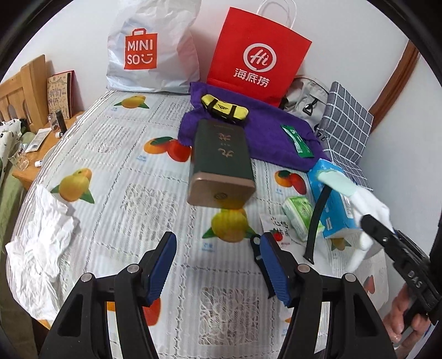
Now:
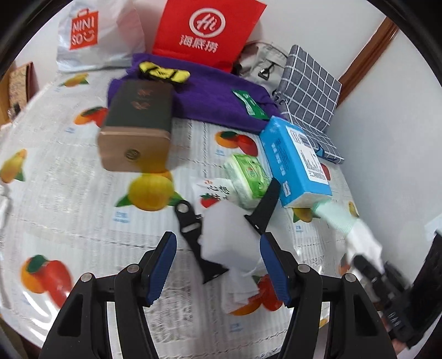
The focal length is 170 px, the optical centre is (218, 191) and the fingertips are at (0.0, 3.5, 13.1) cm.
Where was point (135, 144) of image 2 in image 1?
[225, 189]
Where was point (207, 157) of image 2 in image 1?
[270, 196]
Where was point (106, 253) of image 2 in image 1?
[195, 277]
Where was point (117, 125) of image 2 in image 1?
[211, 172]
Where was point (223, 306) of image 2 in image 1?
[280, 315]
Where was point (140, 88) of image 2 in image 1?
[219, 132]
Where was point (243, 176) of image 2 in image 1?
[299, 215]
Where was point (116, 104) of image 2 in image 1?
[202, 147]
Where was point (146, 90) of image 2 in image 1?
[225, 135]
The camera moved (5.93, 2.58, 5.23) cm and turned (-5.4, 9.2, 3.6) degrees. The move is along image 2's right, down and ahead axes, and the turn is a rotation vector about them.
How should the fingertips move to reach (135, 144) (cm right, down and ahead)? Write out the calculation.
Match in image 1: (225, 189)
Lens distortion: too large to triangulate
Estimated depth ≈ 15.1 cm
Right of the camera ≈ -8.3 cm
Down from the camera ≈ -4.7 cm
From the fingertips = (right, down, depth) − fingertips = (-8.3, -4.7, 15.1) − (0.0, 3.5, 13.1) = (-8.3, -8.2, 2.0) cm
Between the fingers? no
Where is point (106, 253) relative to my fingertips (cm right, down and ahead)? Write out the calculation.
Match in image 1: (195, 277)
Lens distortion: too large to triangulate
Estimated depth ≈ 13.4 cm
Right of the camera ≈ -11.1 cm
Down from the camera ≈ 6.1 cm
From the fingertips = (right, down, depth) − fingertips = (-11.1, 6.1, 13.4) − (0.0, 3.5, 13.1) = (-11.1, 2.6, 0.3) cm
Between the fingers? no
